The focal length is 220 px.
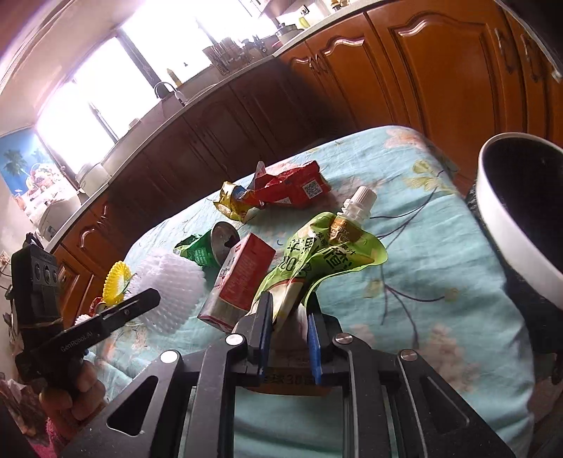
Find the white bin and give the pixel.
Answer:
(500, 226)

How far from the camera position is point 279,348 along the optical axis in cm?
9.9

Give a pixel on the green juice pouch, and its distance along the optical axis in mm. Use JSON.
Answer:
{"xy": [317, 261], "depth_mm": 113}

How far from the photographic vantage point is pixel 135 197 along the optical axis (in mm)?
1216

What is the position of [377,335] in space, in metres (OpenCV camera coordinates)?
(0.059, 0.060, 0.122)

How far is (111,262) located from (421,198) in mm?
1234

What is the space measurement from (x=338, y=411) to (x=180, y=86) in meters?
1.96

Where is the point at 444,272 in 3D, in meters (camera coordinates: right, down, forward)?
(0.108, 0.021, 0.118)

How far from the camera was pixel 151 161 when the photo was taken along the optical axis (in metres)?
1.14

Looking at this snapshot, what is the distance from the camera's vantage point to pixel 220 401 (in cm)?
4.7

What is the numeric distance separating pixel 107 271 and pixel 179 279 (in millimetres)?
1002

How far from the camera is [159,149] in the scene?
3.673ft

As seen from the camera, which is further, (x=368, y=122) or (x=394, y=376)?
(x=368, y=122)

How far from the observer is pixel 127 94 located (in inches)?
48.43

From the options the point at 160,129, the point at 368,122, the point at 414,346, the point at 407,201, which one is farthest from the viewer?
the point at 160,129

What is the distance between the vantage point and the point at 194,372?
0.206 ft

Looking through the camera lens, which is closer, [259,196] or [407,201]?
[407,201]

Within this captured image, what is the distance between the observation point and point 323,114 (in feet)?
3.69

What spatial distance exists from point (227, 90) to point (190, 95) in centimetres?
50.7
